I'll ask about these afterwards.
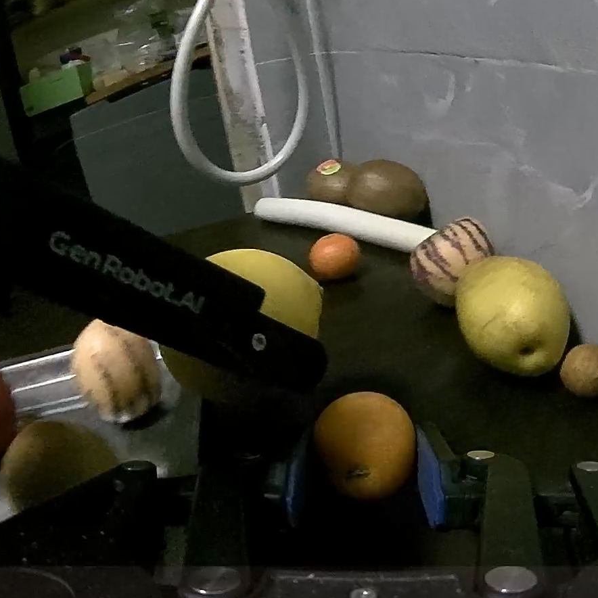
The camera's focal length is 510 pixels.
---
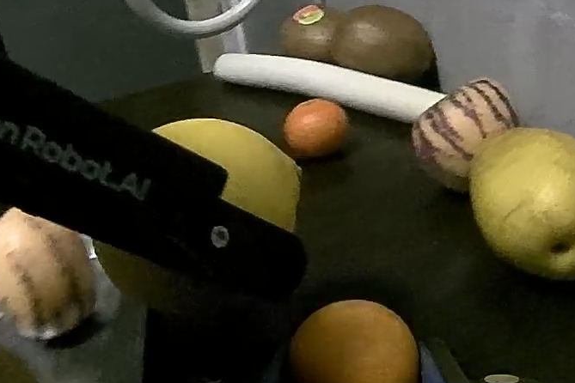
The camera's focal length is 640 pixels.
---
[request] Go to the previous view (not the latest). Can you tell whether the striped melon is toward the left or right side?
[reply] Right
